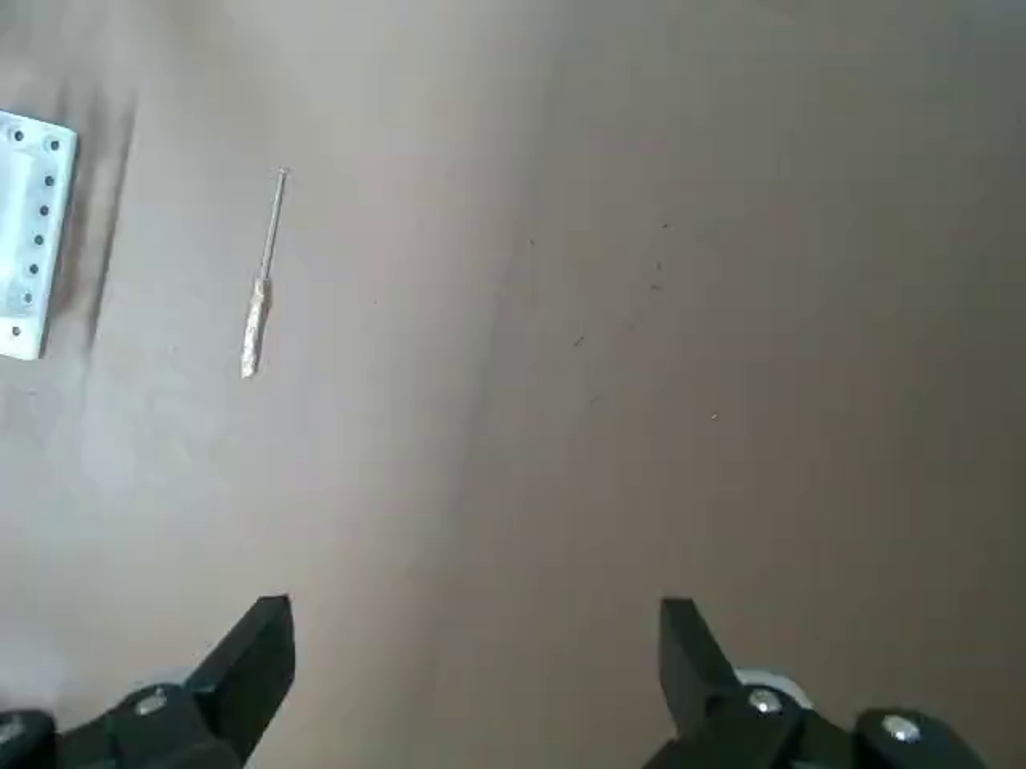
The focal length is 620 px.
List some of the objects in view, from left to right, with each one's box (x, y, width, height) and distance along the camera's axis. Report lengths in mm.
- white perforated metal plate: [0, 111, 77, 249]; 562 mm
- silver metal screwdriver: [240, 168, 49, 210]; 591 mm

